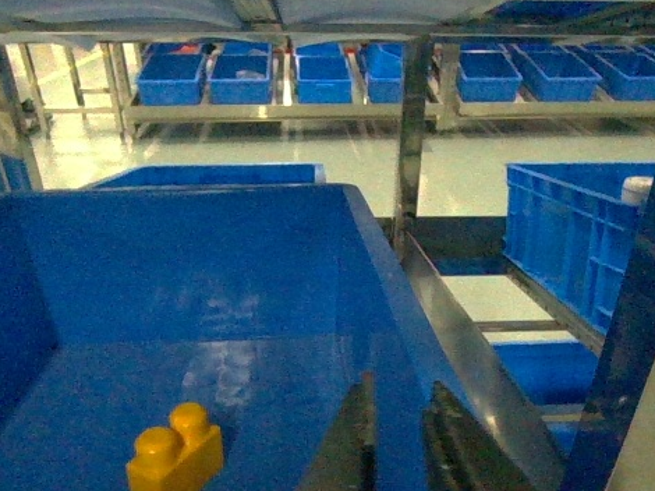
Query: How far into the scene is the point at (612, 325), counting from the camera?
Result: 0.258 metres
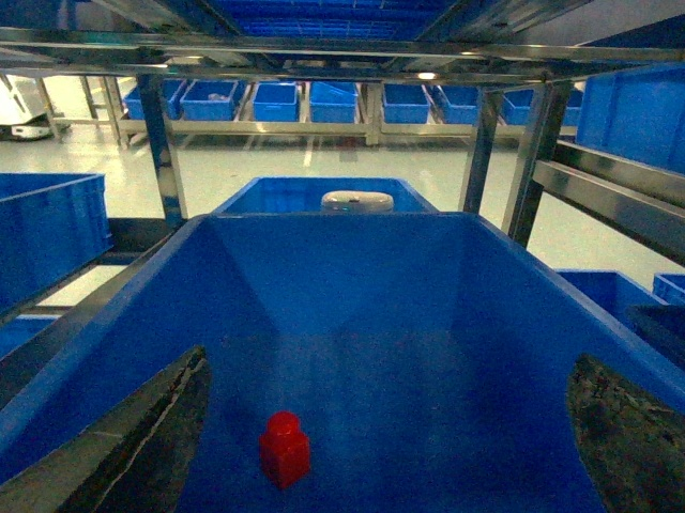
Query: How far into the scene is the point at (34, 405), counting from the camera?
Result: 0.208 metres
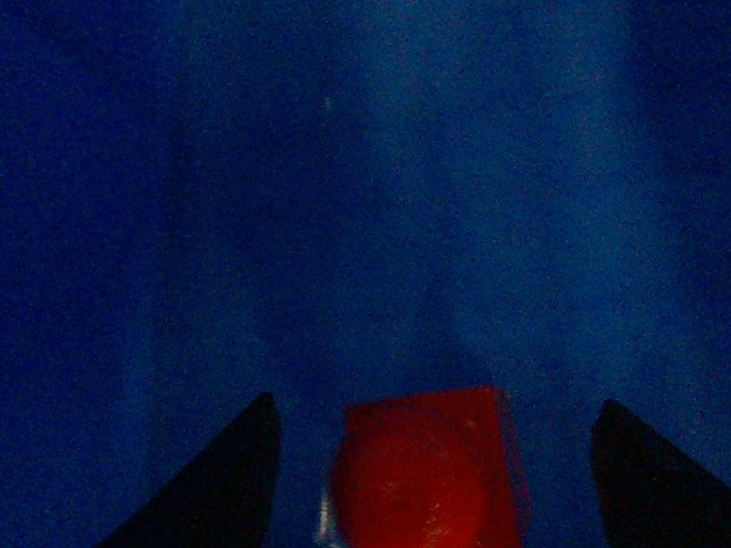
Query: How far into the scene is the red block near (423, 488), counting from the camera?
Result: 0.087 metres
